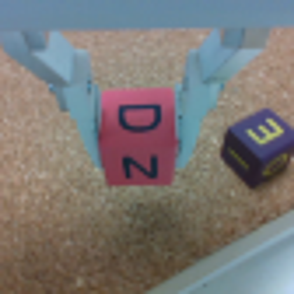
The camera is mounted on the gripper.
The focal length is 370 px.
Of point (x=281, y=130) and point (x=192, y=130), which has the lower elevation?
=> Point (x=281, y=130)
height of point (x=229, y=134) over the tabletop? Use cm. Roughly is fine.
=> 3 cm
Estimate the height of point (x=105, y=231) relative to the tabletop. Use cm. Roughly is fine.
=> 0 cm
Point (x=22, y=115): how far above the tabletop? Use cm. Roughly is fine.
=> 0 cm
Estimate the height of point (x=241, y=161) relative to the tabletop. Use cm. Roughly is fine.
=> 2 cm
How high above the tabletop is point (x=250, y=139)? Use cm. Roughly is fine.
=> 3 cm
